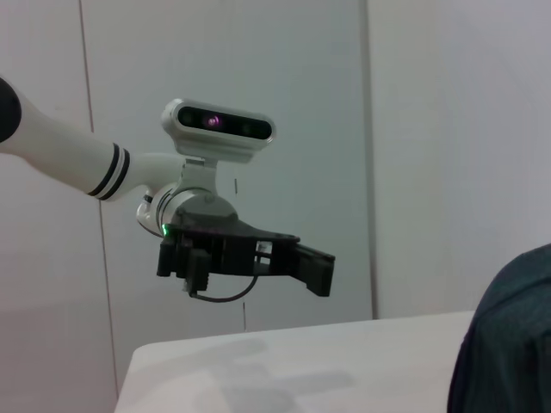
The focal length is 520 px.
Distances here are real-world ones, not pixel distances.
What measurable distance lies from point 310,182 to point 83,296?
719 mm

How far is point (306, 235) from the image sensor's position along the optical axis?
1.486 metres

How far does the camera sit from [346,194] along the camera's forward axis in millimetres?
1474

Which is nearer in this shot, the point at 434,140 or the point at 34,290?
the point at 434,140

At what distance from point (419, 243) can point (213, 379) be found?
72.3cm

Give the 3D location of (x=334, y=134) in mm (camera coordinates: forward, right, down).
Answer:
(1461, 149, -207)

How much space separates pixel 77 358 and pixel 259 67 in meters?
0.969

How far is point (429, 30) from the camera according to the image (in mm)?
1037

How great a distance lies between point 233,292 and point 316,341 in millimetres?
870

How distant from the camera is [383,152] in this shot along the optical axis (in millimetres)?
1354

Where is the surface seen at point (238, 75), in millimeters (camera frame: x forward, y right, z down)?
(1447, -120, -369)

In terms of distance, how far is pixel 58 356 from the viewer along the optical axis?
4.897 ft

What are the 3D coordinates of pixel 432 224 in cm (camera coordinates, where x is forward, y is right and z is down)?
(107.5, 31.1, 3.5)

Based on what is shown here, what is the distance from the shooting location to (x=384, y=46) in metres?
1.299

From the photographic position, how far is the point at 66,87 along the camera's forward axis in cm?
144.3

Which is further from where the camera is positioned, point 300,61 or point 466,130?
point 300,61

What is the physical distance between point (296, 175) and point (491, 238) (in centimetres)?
70.3

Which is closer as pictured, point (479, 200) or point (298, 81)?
point (479, 200)

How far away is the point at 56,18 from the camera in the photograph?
1.423m

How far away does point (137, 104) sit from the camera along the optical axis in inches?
57.15

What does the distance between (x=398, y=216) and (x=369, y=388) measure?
81.2 centimetres
